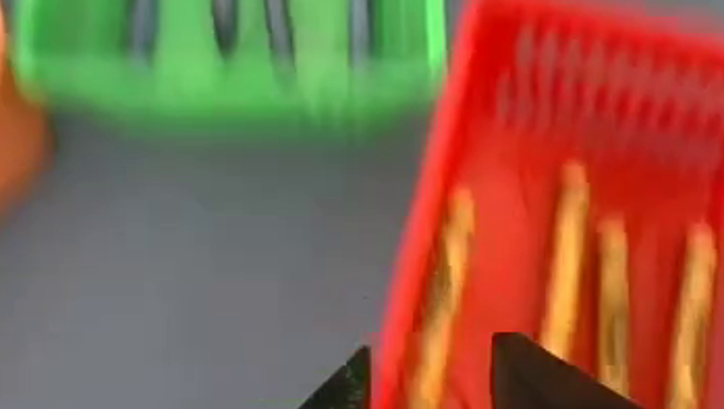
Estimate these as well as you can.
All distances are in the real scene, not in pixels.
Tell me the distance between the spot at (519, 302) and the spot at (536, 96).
~6.6 cm
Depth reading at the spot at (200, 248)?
~21.7 cm
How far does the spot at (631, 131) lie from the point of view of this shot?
~21.9 cm
